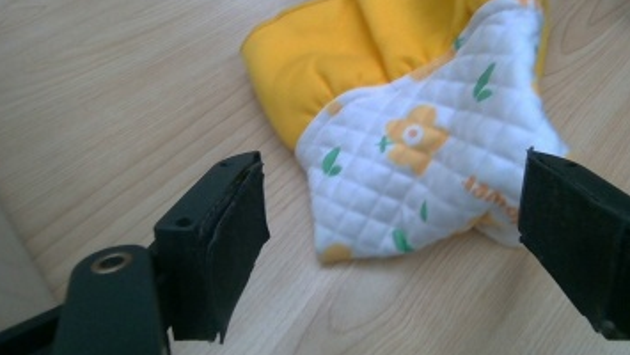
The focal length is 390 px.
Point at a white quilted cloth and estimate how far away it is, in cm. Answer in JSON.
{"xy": [412, 148], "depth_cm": 16.4}
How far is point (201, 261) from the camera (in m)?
0.067
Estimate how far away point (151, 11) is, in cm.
26.0
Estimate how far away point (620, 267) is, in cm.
6.8
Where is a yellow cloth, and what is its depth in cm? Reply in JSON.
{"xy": [357, 38], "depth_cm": 20.8}
